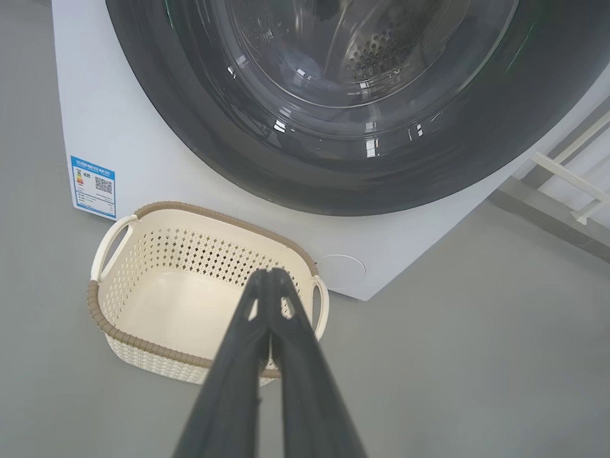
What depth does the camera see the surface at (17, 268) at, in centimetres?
41.1 cm
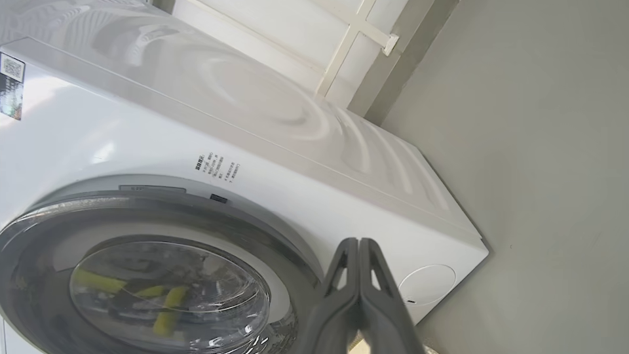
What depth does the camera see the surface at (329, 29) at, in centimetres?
108.6 cm
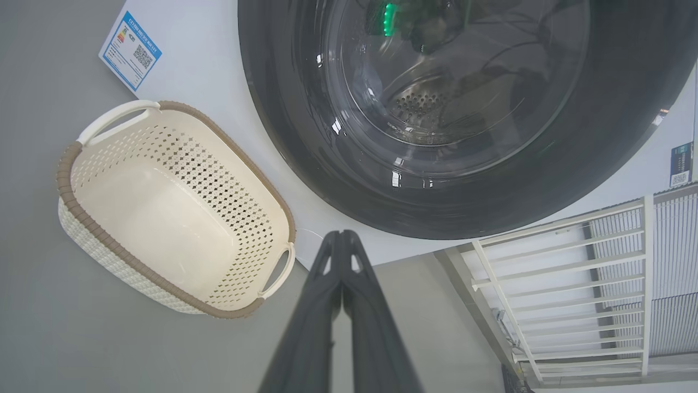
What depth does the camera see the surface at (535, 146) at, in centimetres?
32.5 cm
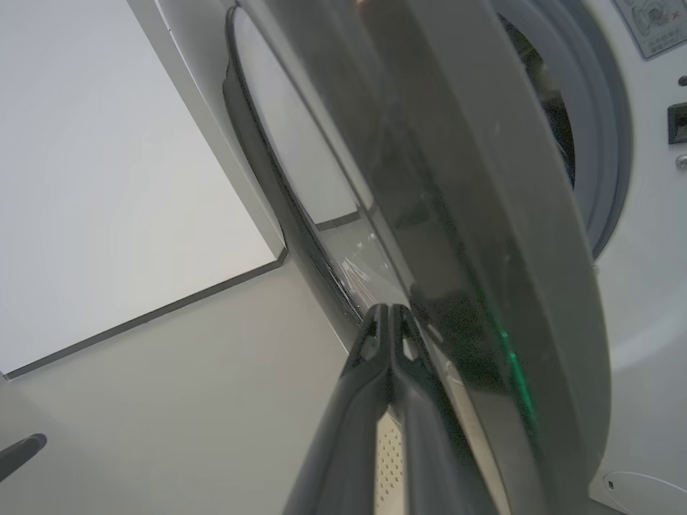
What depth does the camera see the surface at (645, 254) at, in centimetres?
20.0 cm
